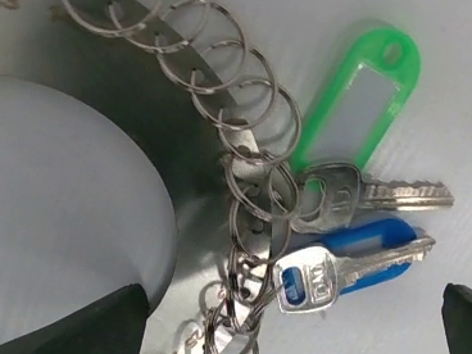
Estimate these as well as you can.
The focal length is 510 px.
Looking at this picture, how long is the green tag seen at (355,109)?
39 mm.
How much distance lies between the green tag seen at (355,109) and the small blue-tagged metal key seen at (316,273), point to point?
49 mm.
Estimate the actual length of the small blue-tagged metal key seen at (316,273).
46 mm.
